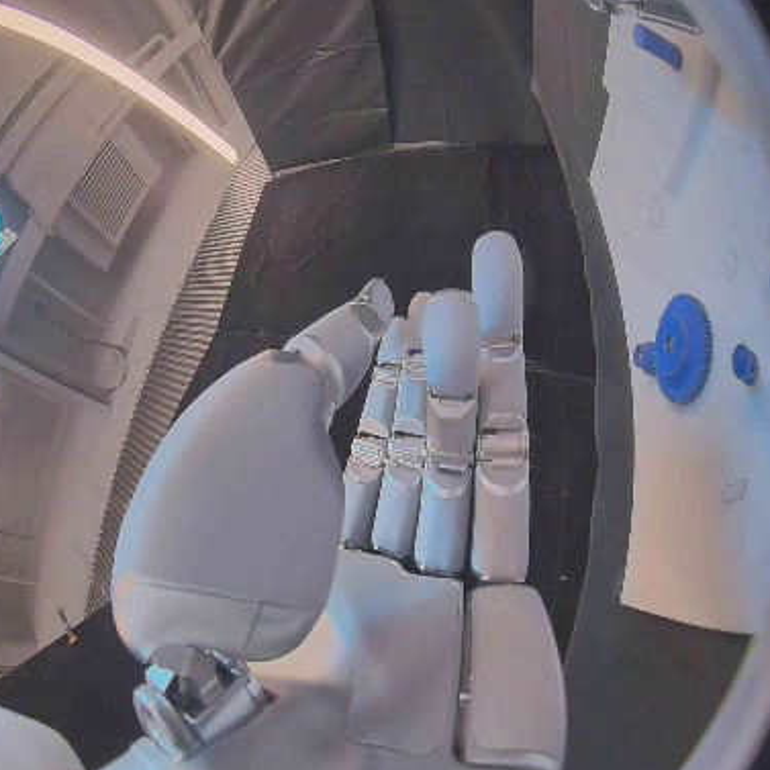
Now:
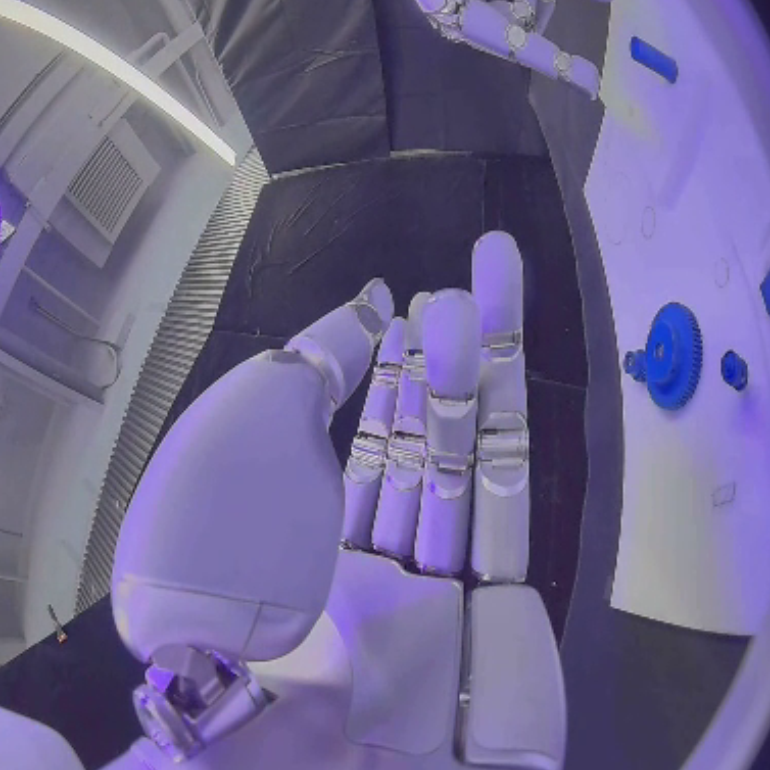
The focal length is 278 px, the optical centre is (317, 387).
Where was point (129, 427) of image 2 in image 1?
[137, 429]
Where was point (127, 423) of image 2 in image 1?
[135, 425]
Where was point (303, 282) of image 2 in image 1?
[307, 280]
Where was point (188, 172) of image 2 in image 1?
[190, 173]
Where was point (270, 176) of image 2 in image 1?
[272, 174]
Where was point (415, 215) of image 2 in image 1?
[419, 208]
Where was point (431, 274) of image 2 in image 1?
[435, 268]
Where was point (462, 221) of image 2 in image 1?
[466, 214]
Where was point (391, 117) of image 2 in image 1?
[392, 110]
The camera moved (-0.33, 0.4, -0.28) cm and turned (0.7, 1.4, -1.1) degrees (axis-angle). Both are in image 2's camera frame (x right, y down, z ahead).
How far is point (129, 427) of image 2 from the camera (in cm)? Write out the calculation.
In image 1: (137, 429)
Lens distortion: too large to triangulate
Depth ≈ 131.5 cm
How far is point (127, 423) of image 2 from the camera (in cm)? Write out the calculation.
In image 1: (135, 425)
Lens distortion: too large to triangulate
Depth ≈ 133.5 cm
